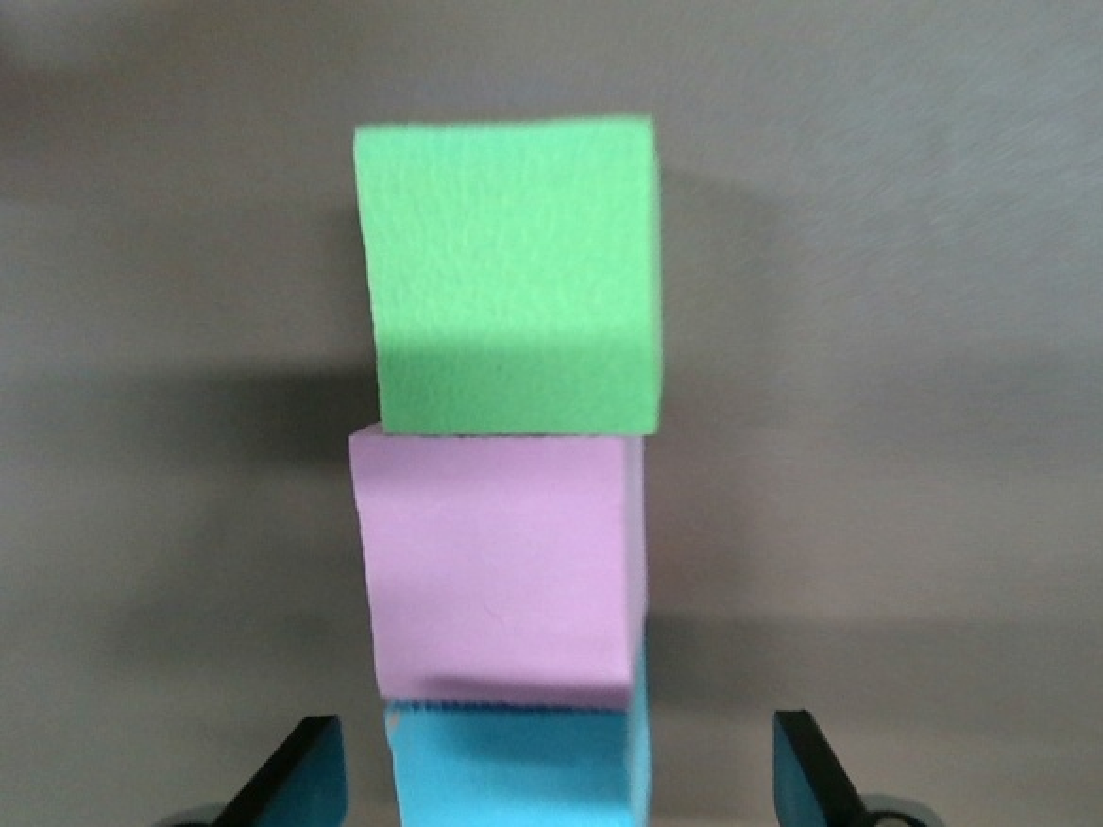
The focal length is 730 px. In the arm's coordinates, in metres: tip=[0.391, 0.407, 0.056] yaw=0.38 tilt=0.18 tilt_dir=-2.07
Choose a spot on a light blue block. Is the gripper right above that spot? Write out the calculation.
Light blue block: pixel (520, 812)
Going straight down, the gripper lands at: (561, 722)
Gap right in the picture: about -0.006 m
Gap up in the picture: about -0.012 m
Picture right, in the arm's axes = (cos(yaw), sin(yaw)) = (cos(0.38), sin(0.38)) = (0.929, 0.371)
Picture up, in the arm's axes = (-sin(yaw), cos(yaw)) = (-0.371, 0.929)
Move = gap right * picture right + gap up * picture up = -0.006 * (0.929, 0.371) + (-0.012) * (-0.371, 0.929) = (-0.001, -0.013) m
Target = tip + move = (0.391, 0.407) + (-0.001, -0.013) = (0.390, 0.394) m
Length of the move = sqrt((-0.001)^2 + (-0.013)^2) = 0.013 m
Lined up (within 0.02 m)? 0.013 < 0.02, so yes
